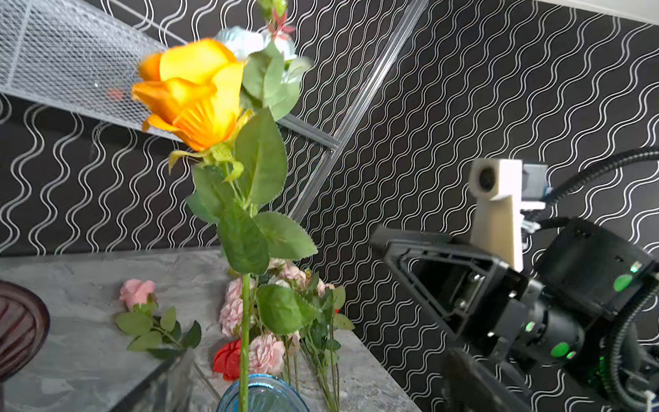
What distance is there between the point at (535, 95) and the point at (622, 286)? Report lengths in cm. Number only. 62.2
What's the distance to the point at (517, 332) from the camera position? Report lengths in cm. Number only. 19.9
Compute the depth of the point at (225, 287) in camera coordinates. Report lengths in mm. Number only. 667
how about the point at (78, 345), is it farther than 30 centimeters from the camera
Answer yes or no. yes
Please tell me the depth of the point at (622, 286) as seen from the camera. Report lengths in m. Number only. 0.220
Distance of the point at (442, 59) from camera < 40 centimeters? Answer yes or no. no
